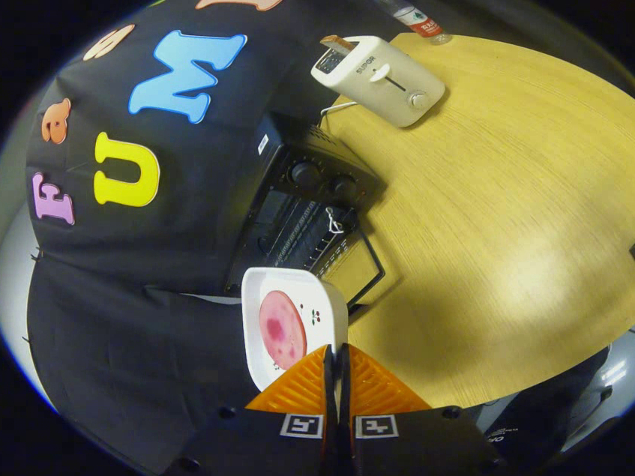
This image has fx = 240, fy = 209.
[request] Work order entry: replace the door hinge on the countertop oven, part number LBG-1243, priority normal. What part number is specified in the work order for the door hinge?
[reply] LBG-1243
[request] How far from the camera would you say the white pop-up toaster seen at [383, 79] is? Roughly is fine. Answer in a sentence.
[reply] It's about 248 millimeters away.
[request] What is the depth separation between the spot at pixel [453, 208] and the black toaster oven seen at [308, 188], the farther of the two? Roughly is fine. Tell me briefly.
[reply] 45 millimeters.
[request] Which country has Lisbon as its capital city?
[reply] Portugal
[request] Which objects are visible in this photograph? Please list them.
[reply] Toaster, black oven, white container, bottle, table, colorful letters, gripper
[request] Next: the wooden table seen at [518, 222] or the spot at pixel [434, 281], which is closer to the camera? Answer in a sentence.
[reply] It looks like the wooden table seen at [518, 222] is nearer.
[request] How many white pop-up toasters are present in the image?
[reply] One
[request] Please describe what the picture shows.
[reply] A gripper with orange fingers is positioned at a white container holding a round pink item, near a black oven and a white toaster on a wooden table, with colorful letters on a black cloth.
